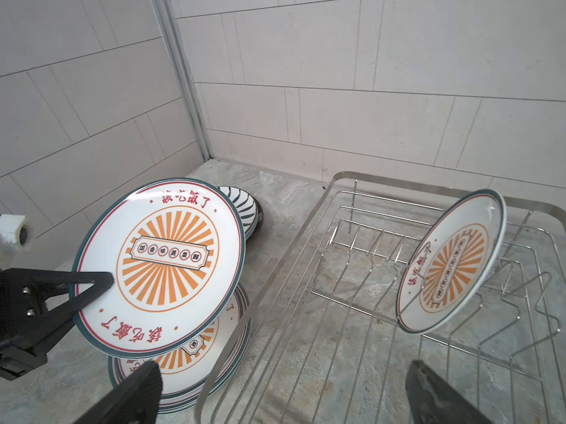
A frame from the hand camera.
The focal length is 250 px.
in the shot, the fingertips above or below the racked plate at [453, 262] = below
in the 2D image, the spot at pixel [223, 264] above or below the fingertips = above
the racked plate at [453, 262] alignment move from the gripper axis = right: 21.2 cm, then down: 7.8 cm
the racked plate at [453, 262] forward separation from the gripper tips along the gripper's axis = 18.8 cm
